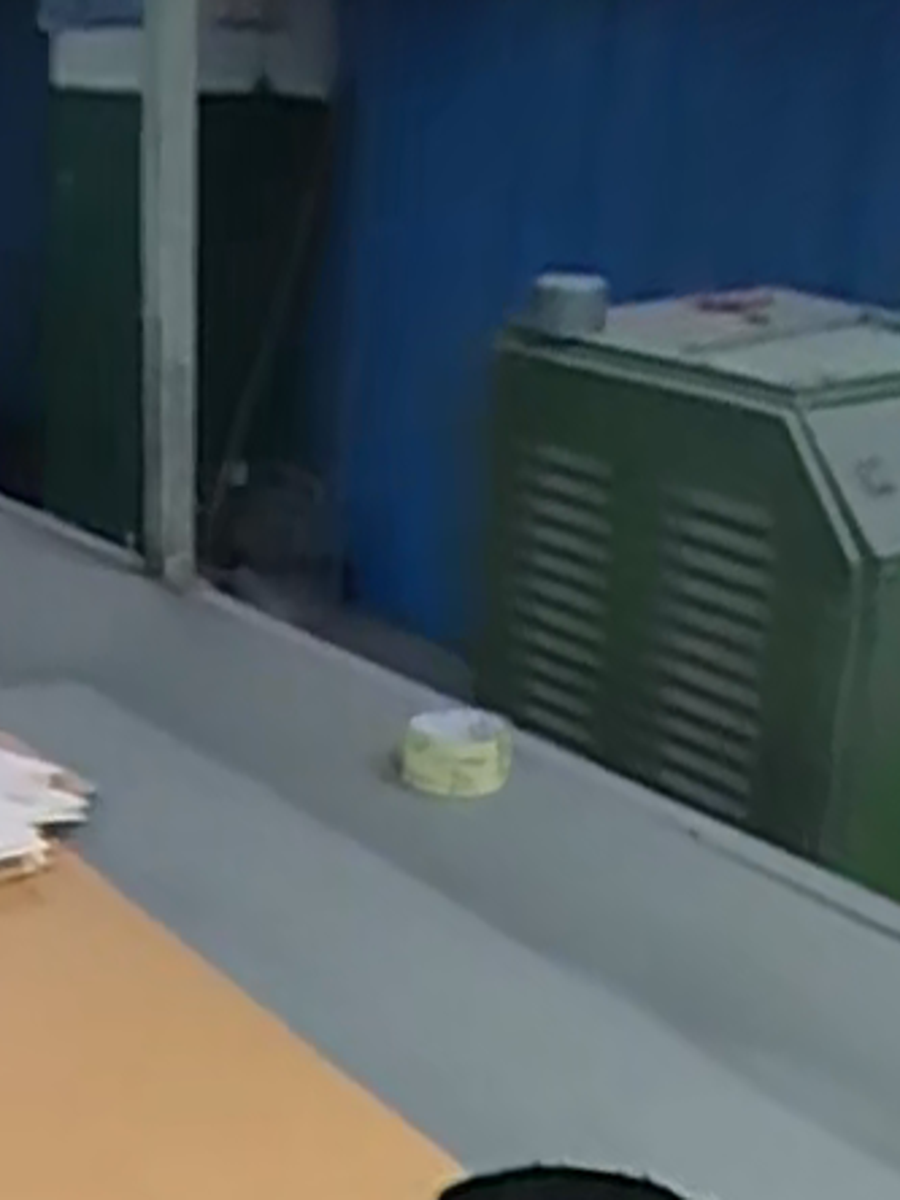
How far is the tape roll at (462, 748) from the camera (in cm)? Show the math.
Opposite edges: (397, 753), (512, 753)
Actual size ≈ 9.1 cm
Apparent size = 512 - 397 = 115 px
Focal length ≈ 1770 px
Distance from the camera = focal length × actual size / apparent size = 1770 × 9.1 / 115 = 140.1 cm
